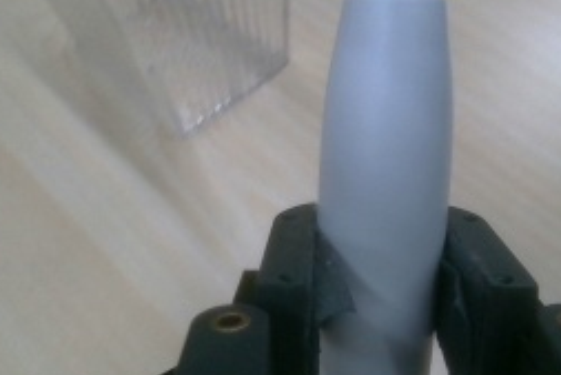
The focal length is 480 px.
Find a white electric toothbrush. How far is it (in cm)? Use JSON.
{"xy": [386, 109], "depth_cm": 7.9}
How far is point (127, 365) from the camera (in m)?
0.20
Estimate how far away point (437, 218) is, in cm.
8.7
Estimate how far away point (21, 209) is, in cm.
22.9
